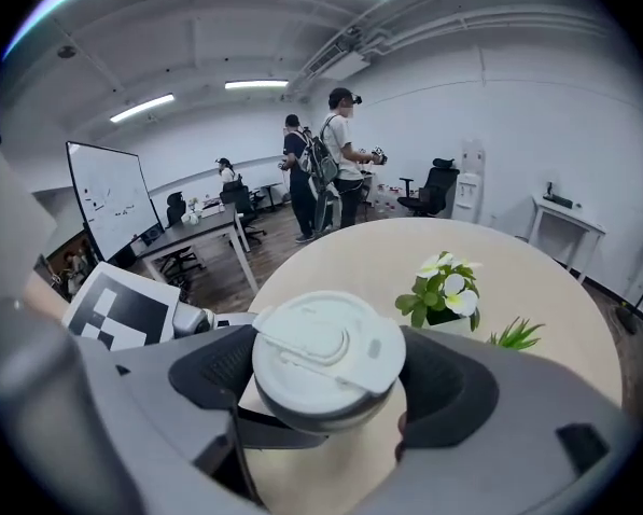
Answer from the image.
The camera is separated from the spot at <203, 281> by 166.3 cm.
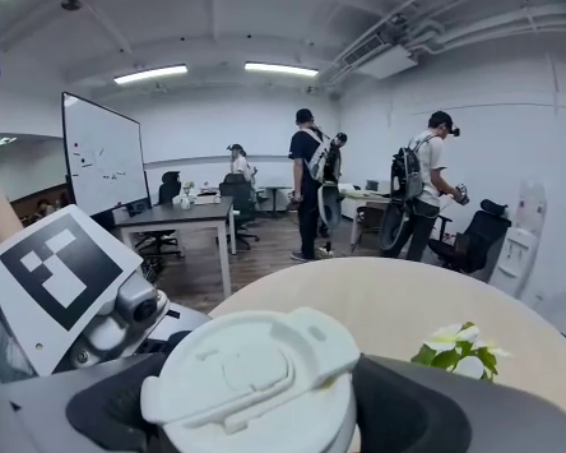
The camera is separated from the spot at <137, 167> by 155.9 cm.
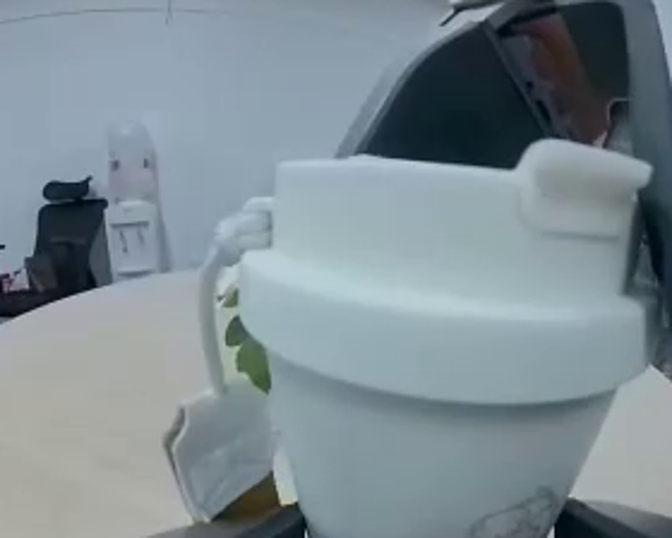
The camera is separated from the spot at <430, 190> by 3.9 cm.
